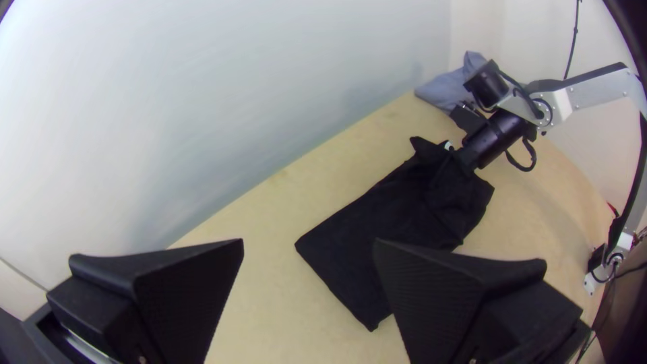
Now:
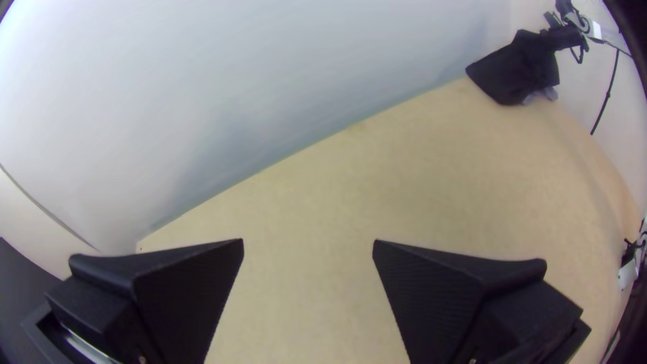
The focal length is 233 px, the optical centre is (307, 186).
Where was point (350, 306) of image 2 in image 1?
[280, 358]
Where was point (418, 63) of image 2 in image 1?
[345, 90]
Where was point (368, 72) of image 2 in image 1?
[291, 110]
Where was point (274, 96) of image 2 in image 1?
[196, 150]
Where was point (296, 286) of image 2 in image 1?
[231, 341]
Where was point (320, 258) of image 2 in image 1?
[248, 316]
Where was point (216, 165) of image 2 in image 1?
[155, 221]
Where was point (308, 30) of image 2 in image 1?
[220, 79]
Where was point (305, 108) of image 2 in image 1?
[229, 157]
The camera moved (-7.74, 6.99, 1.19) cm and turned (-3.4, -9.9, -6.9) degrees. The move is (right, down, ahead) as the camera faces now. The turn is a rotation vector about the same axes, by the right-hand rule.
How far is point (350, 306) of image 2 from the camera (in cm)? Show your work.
In image 1: (280, 358)
Lens distortion: too large to triangulate
Estimated depth ≈ 27.8 cm
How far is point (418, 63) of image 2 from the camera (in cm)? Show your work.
In image 1: (345, 90)
Lens distortion: too large to triangulate
Estimated depth ≈ 54.4 cm
